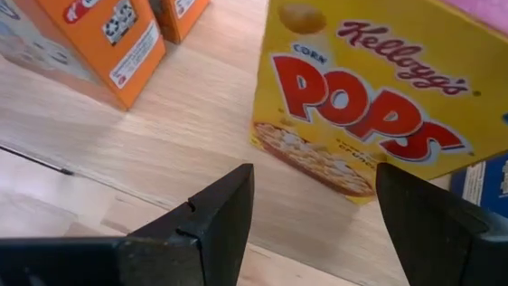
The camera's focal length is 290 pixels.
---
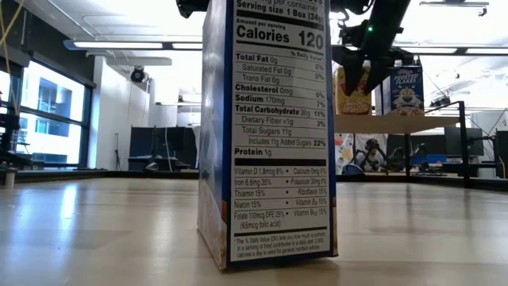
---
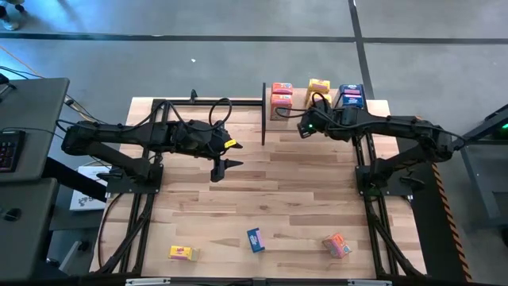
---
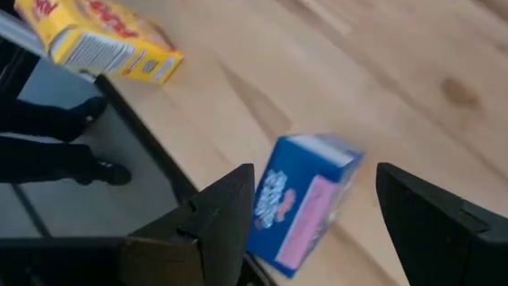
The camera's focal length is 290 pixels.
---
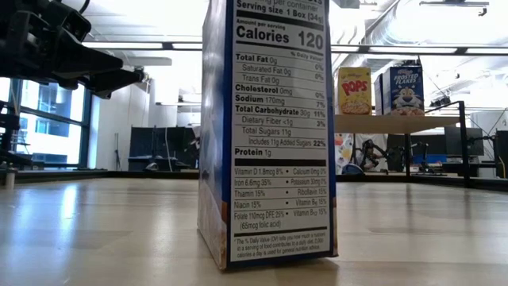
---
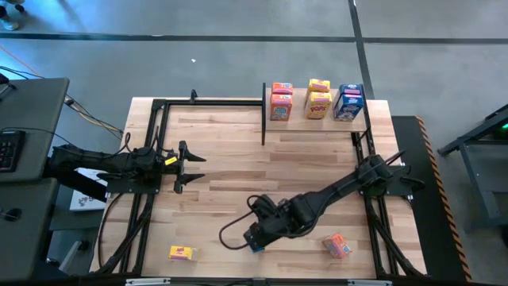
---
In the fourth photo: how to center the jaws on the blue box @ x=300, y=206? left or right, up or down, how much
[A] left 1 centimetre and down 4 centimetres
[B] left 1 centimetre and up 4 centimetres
A
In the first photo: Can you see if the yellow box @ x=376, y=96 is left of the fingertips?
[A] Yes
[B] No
B
